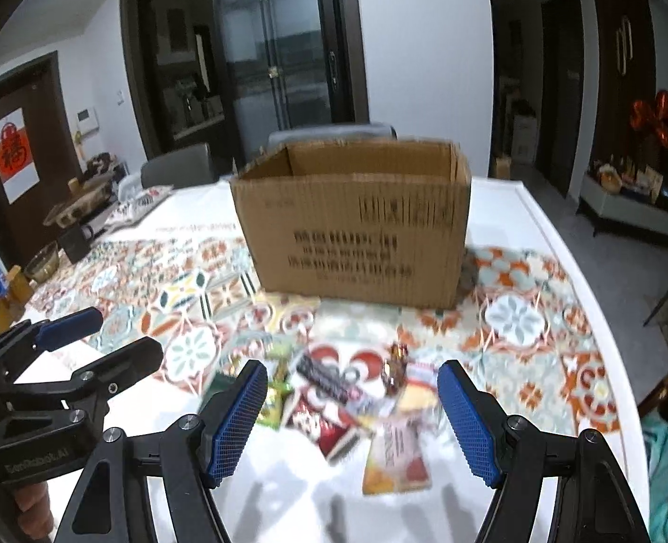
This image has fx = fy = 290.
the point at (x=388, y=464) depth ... 17 cm
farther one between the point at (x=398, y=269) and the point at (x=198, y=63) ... The point at (x=198, y=63)
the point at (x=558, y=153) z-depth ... 208 cm
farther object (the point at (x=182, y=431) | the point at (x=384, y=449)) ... The point at (x=384, y=449)
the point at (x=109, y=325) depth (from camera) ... 36 cm
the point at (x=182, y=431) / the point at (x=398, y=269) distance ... 24 cm
